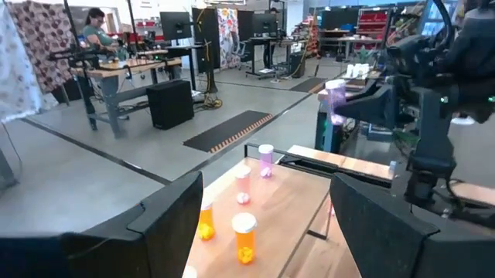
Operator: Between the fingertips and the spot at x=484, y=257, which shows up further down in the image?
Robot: the spot at x=484, y=257
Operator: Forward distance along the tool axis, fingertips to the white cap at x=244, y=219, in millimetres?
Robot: 156
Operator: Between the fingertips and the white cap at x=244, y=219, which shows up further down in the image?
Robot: the white cap at x=244, y=219
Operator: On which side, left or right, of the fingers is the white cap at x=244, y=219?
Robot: left
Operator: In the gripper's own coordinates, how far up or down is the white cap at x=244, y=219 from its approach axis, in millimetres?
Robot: 138 down
